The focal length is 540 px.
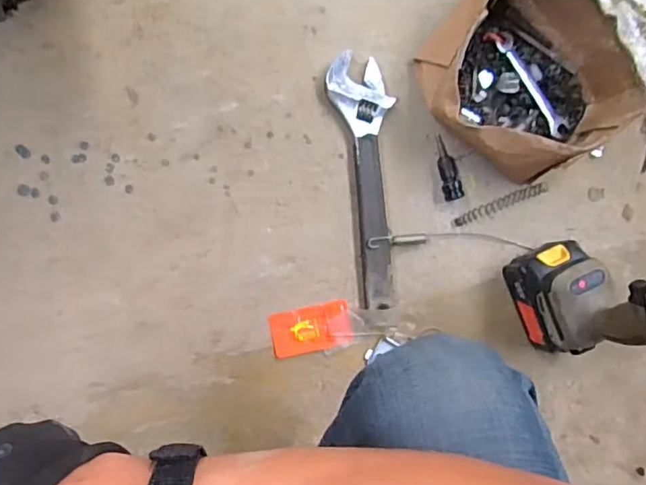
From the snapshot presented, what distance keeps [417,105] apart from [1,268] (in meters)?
0.481

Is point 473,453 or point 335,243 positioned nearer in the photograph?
point 473,453

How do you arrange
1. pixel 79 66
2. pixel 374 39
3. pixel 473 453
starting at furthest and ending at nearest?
pixel 374 39 > pixel 79 66 > pixel 473 453

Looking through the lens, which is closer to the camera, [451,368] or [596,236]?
[451,368]

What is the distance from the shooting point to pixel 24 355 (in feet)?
1.795

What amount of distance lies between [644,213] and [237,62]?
0.516 metres

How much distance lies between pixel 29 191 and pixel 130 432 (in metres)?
0.274

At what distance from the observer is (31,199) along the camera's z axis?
551 millimetres

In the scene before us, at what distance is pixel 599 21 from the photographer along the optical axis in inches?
23.53

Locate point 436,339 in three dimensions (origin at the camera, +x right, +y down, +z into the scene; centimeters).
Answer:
(7.1, 6.2, 34.2)

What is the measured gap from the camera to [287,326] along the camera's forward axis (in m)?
0.596

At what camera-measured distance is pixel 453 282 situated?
634 mm

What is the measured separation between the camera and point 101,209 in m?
0.563

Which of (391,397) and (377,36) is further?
(377,36)

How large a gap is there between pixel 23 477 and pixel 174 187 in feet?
1.214

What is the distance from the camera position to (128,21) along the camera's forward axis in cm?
58.0

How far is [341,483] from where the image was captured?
8.88 inches

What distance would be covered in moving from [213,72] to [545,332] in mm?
456

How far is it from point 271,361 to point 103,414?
0.190 meters

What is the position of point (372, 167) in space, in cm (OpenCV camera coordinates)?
(5.3, -8.0, 61.0)

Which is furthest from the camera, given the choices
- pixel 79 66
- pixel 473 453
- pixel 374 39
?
pixel 374 39

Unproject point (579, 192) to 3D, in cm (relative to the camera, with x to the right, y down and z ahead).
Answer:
(30.6, -5.6, 67.0)

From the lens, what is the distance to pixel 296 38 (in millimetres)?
611
